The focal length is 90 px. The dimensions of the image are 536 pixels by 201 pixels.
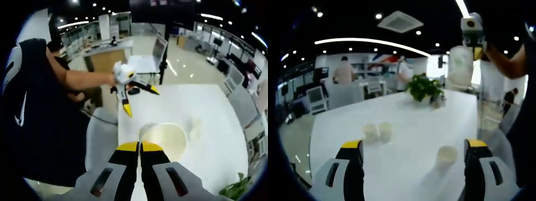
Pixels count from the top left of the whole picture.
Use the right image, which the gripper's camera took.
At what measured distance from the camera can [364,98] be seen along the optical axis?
266.0 cm

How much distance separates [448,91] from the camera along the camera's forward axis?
5.805 feet

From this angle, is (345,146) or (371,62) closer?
(345,146)

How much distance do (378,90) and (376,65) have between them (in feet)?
9.97

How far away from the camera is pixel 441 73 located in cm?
538.5

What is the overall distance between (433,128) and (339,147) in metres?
0.56

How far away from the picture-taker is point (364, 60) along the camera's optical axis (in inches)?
170.93

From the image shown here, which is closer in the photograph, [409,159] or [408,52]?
[409,159]

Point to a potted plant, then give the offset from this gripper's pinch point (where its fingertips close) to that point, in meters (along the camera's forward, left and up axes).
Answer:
(425, 87), offset (0.665, -0.134, 0.184)

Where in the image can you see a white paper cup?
(460, 67)

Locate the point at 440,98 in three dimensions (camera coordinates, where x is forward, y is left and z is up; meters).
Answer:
(0.858, -0.301, 0.040)

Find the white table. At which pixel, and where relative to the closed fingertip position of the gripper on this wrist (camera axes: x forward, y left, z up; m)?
(406, 113), offset (0.632, 0.029, -0.033)

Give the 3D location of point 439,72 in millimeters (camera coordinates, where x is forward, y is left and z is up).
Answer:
(5448, -1935, 2034)

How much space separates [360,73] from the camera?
4.34 m

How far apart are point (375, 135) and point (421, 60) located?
22.200 ft

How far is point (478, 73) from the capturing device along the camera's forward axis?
12.687 feet

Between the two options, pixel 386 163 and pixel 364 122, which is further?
pixel 364 122

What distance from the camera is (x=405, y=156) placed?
33.0cm

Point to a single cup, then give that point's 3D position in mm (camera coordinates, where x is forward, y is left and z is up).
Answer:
(447, 155), at (223, -113, -161)

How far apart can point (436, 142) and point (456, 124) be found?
25.2 centimetres

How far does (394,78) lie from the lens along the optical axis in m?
5.43
